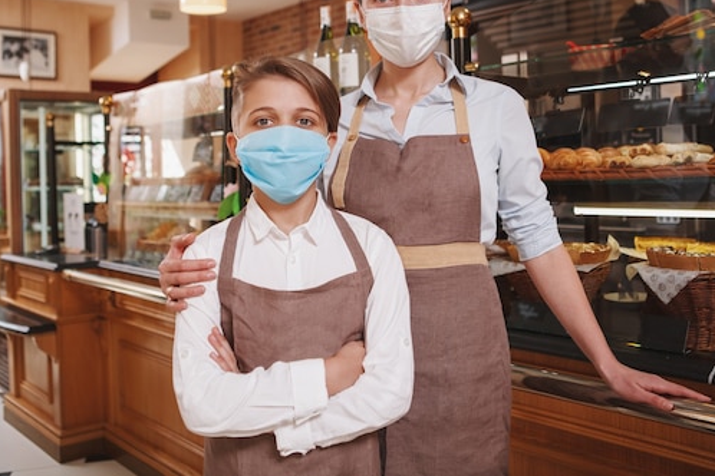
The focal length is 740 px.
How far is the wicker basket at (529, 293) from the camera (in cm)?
194.8
